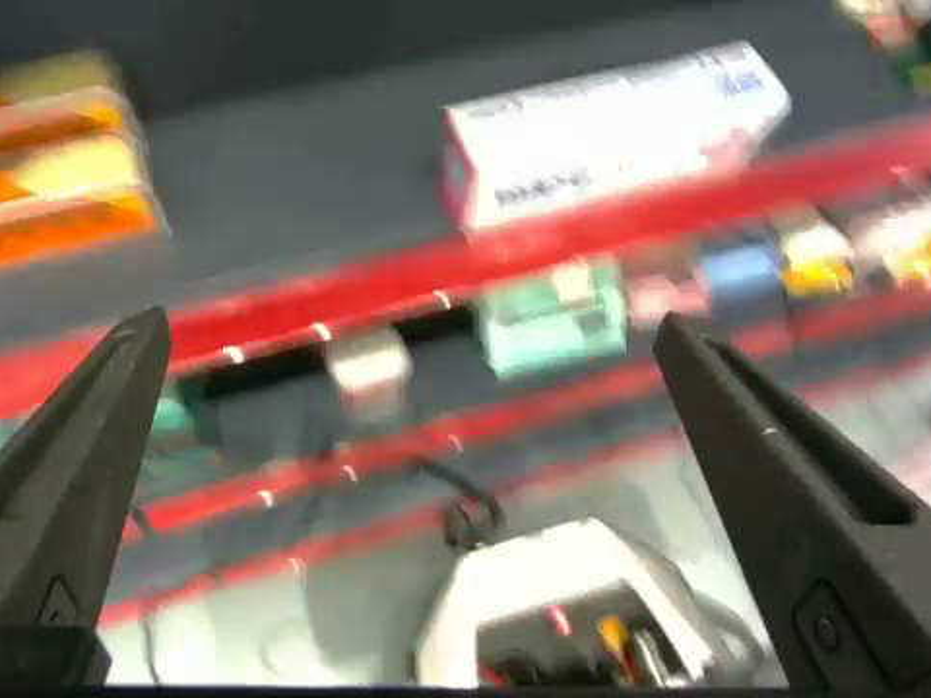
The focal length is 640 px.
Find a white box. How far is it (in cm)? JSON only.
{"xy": [557, 144], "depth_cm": 33.7}
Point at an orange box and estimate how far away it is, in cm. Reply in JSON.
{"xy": [49, 103], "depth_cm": 35.3}
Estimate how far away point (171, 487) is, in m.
0.697
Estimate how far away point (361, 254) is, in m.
0.370
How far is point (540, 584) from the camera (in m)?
0.955
